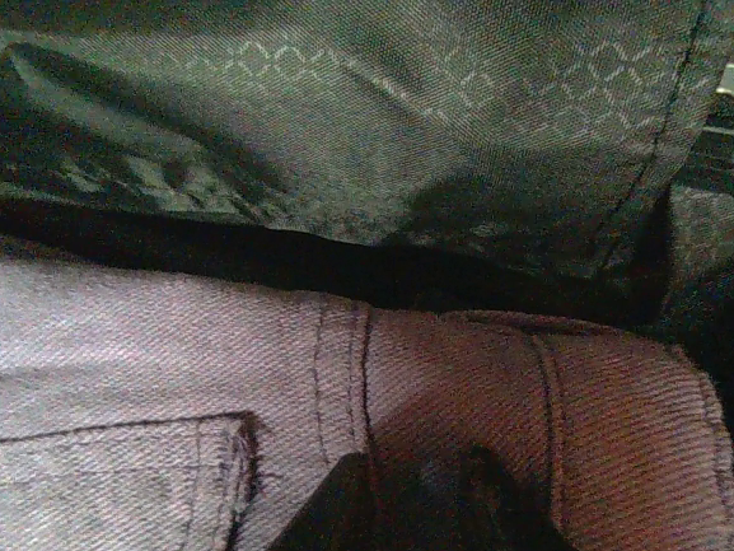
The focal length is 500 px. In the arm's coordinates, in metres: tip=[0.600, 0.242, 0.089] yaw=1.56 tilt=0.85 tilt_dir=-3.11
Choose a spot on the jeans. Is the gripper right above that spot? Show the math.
Jeans: pixel (152, 369)
Where the gripper would land: (418, 476)
Error right in the picture ≈ -0.053 m
Error up in the picture ≈ 0.020 m
Picture right, in the arm's axes = (cos(yaw), sin(yaw)) = (cos(1.56), sin(1.56)) = (0.011, 1.000)
Picture up, in the arm's axes = (-sin(yaw), cos(yaw)) = (-1.000, 0.011)
Move = error right × picture right + error up × picture up = -0.053 × (0.011, 1.000) + 0.020 × (-1.000, 0.011) = (-0.021, -0.053) m
Goal = tip + move = (0.600, 0.242) + (-0.021, -0.053) = (0.579, 0.189) m
Length of the move = √((-0.021)² + (-0.053)²) = 0.057 m
Lined up (within 0.02 m)? 0.057 ≥ 0.02, so no
